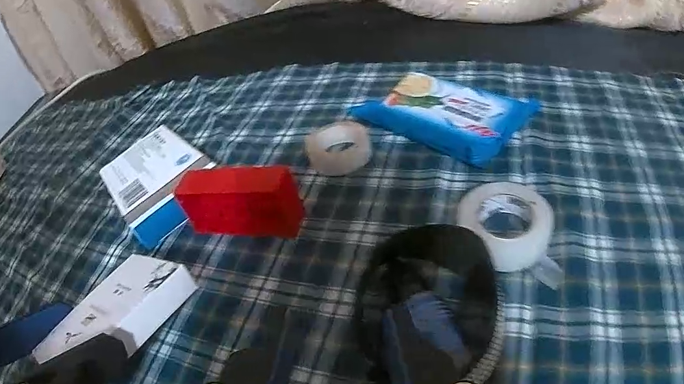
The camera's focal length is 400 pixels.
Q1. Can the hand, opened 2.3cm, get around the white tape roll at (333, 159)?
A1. no

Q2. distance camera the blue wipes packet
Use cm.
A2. 20.4cm

